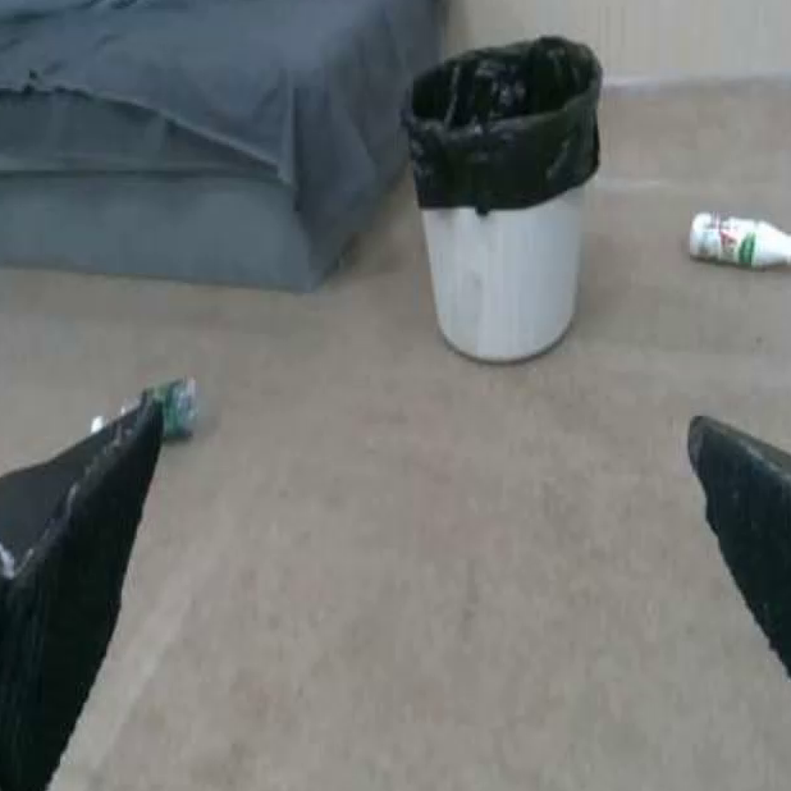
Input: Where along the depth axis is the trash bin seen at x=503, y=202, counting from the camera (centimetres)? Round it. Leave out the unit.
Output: 74
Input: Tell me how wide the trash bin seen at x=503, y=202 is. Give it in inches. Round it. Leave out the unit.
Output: 8
